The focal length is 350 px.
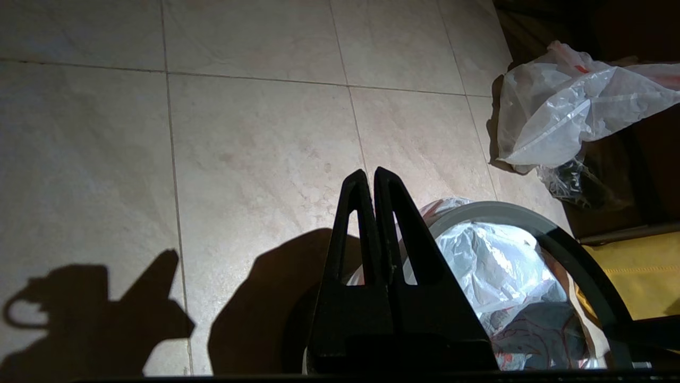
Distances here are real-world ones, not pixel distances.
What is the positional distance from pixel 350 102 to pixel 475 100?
0.32m

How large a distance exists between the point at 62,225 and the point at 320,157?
0.36 metres

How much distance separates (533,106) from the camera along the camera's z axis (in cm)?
68.9

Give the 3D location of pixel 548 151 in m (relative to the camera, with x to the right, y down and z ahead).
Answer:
(0.406, -0.087, 0.668)

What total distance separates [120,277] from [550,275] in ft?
1.50

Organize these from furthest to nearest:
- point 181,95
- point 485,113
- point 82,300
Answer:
point 485,113, point 181,95, point 82,300

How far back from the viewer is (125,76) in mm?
487

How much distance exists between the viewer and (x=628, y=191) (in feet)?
2.50

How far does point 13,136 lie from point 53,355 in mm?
262

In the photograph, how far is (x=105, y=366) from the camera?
387 millimetres

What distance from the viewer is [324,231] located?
0.55 metres

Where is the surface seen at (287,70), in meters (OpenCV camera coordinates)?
(-0.093, -0.220, 0.602)

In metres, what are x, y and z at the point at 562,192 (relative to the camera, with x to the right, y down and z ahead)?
(0.504, -0.008, 0.774)

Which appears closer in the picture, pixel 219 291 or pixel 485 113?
pixel 219 291

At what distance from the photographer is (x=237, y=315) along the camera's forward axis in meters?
0.46

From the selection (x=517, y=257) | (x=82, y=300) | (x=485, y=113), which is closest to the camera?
(x=517, y=257)

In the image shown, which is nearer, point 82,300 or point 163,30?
point 82,300

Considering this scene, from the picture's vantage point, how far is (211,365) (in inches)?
16.84

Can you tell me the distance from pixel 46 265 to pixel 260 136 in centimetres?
31.3

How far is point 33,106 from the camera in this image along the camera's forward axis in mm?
430

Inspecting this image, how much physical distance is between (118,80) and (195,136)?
0.13 meters

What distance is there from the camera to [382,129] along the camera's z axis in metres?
0.65

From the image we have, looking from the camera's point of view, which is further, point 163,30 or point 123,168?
point 163,30
